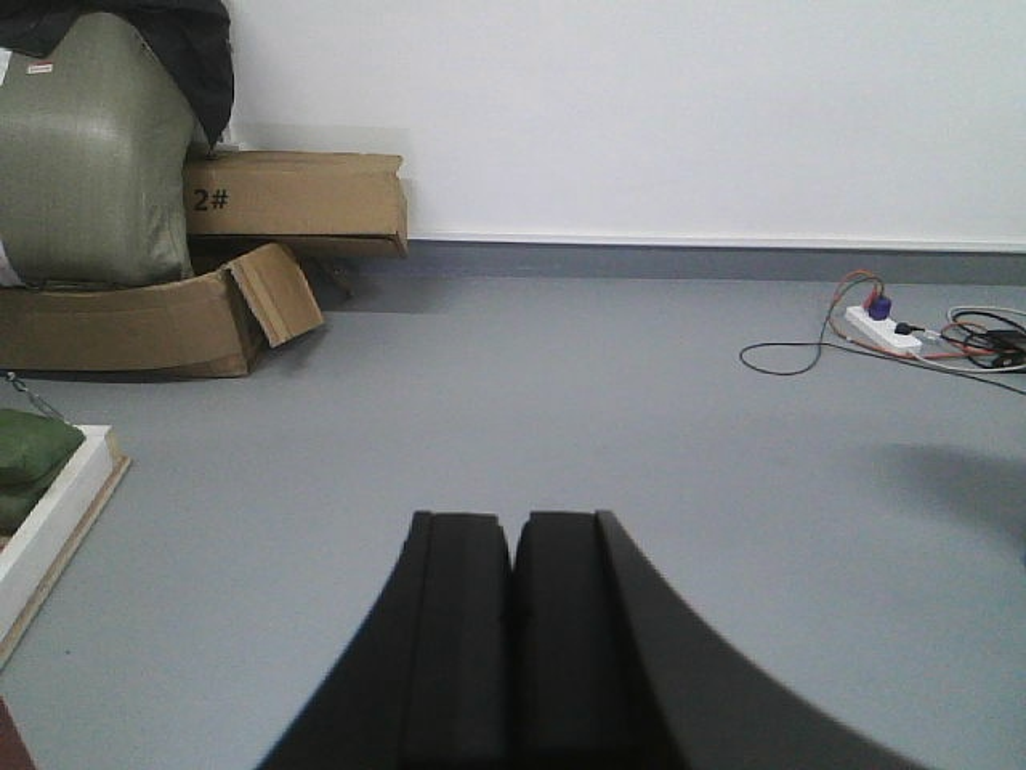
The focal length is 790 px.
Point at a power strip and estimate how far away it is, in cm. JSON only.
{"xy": [882, 332], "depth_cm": 201.1}
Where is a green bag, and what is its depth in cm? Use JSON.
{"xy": [37, 445], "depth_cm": 135.0}
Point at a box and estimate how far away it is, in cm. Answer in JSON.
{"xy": [329, 204], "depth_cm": 189.9}
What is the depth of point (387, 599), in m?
0.106
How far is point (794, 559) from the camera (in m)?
1.373
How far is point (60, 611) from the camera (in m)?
1.246
